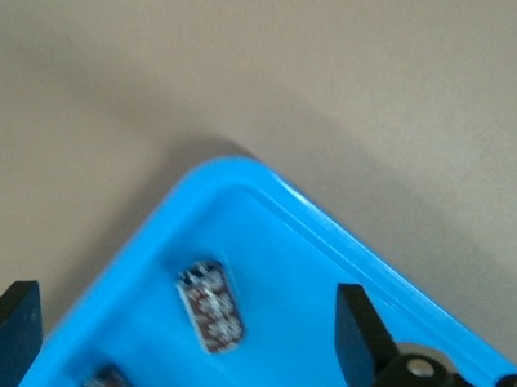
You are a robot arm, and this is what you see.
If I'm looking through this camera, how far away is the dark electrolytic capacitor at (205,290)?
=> 28.4 centimetres.
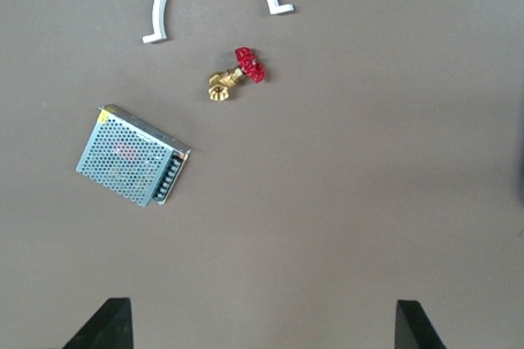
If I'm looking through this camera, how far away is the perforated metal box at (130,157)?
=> 61.1 centimetres.
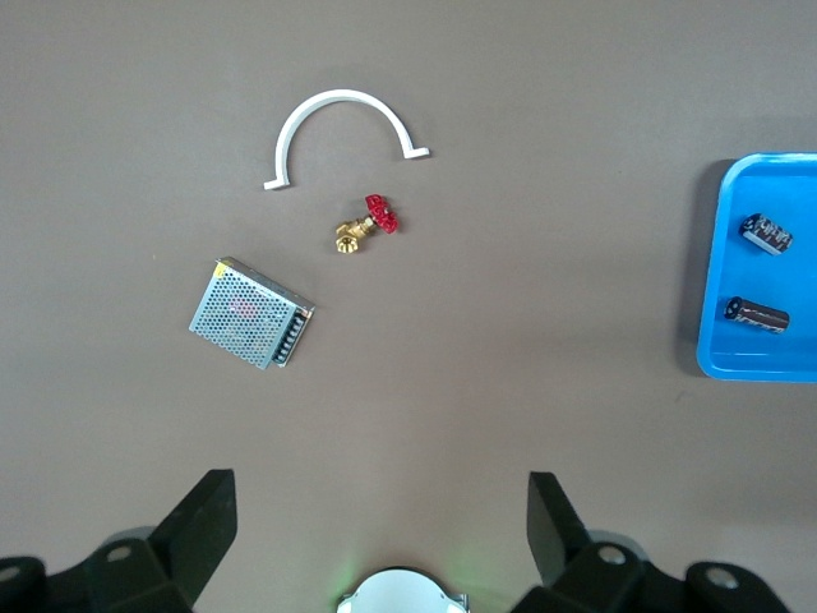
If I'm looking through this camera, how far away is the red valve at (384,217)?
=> 57.0 centimetres.
